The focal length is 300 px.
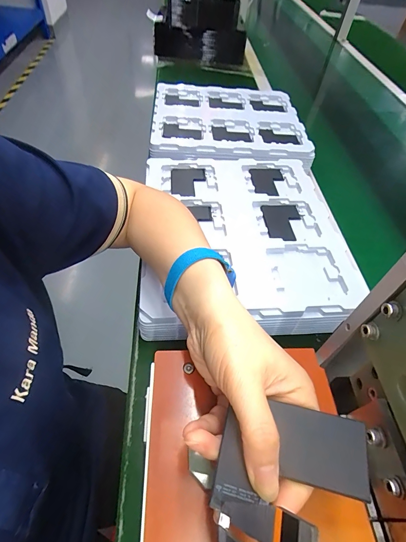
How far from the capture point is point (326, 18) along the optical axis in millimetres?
1591

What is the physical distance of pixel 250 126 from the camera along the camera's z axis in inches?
25.10

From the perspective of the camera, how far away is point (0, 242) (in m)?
0.23

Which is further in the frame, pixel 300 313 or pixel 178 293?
pixel 300 313

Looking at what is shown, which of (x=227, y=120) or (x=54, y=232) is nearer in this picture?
(x=54, y=232)

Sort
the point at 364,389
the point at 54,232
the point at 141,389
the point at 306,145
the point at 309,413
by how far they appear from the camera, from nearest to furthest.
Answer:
the point at 309,413
the point at 364,389
the point at 54,232
the point at 141,389
the point at 306,145

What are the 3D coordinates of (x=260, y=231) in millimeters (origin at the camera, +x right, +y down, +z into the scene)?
(82, -57, 436)

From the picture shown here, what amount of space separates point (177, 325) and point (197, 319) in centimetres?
14.0

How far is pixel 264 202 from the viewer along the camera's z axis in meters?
0.48

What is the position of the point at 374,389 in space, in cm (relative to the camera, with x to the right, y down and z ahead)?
(11.7, 8.1, 20.8)

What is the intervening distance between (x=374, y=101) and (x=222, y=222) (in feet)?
3.60

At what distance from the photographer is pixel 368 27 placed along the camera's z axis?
1.52m

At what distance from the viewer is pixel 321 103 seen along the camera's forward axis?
0.92 meters

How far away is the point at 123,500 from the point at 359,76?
1.50m

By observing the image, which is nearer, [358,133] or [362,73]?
[358,133]

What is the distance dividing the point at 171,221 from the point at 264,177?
0.30 meters

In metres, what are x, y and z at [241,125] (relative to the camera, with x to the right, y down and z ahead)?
(0.081, -0.305, 0.635)

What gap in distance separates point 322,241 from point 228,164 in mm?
218

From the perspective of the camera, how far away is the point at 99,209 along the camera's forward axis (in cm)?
29.8

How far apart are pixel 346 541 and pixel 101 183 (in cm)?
33.9

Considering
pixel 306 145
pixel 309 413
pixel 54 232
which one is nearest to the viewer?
pixel 309 413

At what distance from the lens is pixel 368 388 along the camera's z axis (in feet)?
0.69

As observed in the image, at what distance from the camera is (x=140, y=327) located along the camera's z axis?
0.35 metres
